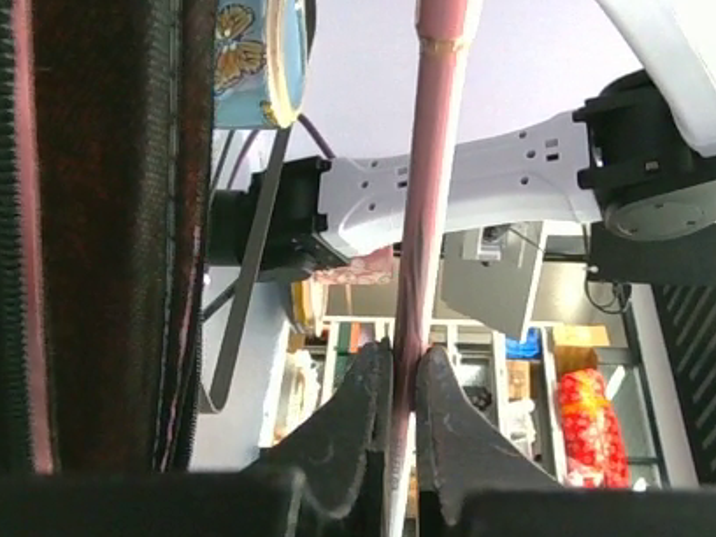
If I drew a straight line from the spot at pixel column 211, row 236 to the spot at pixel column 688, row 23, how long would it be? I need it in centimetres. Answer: Approximately 37.4 cm
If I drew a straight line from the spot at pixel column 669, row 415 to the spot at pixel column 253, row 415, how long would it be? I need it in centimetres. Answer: Approximately 413.3 cm
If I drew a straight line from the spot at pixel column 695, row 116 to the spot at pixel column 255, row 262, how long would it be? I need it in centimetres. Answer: Approximately 32.5 cm
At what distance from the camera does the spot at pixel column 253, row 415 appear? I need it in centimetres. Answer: Approximately 91.2 cm
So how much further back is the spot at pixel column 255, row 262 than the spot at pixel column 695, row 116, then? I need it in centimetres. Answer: Approximately 18.7 cm
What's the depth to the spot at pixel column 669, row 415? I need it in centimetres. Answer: Approximately 433.7 cm
